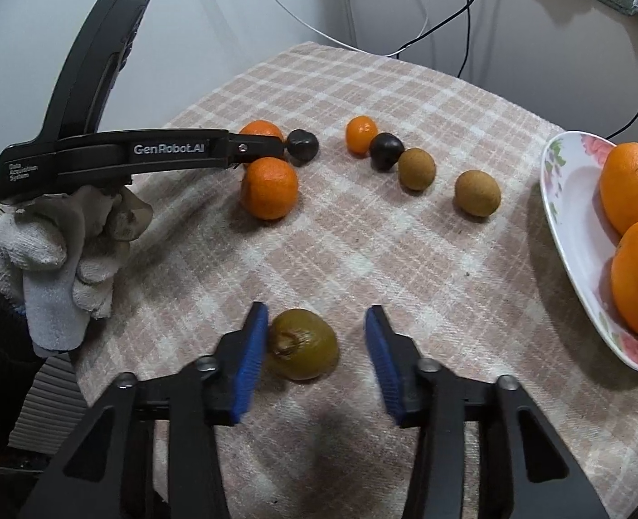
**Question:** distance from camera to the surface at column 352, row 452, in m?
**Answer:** 0.103m

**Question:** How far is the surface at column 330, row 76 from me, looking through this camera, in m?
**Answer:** 0.258m

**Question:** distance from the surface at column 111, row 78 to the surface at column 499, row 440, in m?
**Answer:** 0.191m

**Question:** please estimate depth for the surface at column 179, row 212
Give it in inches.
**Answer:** 7.6in

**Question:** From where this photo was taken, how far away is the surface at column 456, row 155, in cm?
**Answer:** 17.4cm

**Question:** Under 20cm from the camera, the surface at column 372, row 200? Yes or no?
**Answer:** yes

